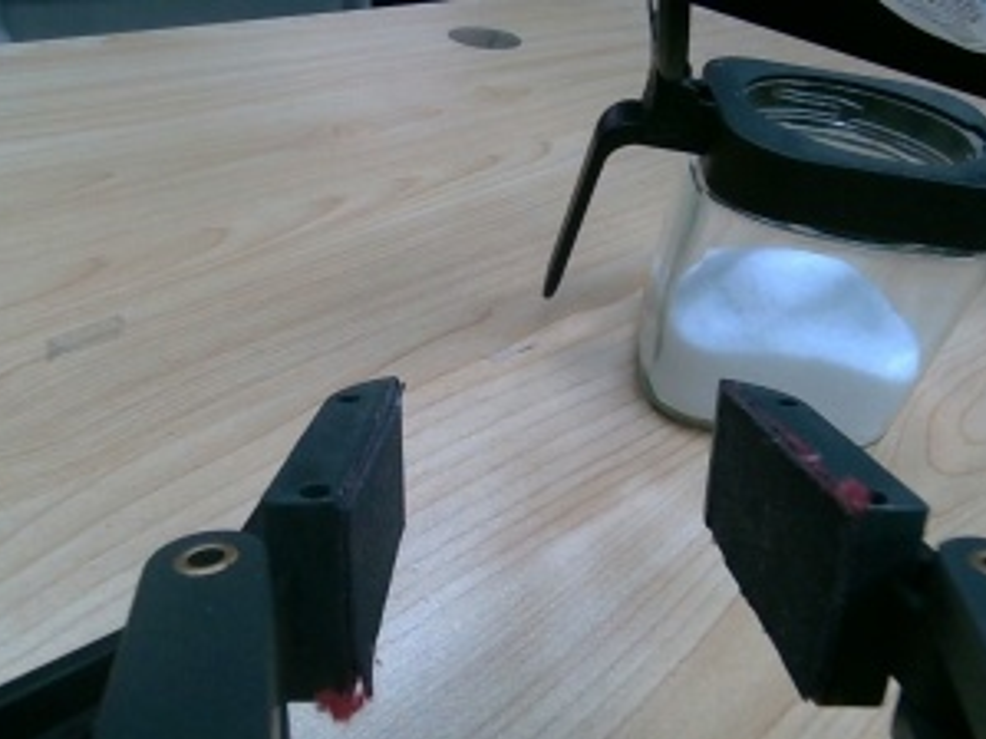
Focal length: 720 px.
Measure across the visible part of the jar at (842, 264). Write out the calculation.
Actual size ≈ 7.4 cm
Edge pixels: (666, 217), (968, 299)
Size in the image = √((968 - 666)² + (299 - 217)²) = 313 px
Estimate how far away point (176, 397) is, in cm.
19.3
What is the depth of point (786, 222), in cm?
15.8
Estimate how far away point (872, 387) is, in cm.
18.4
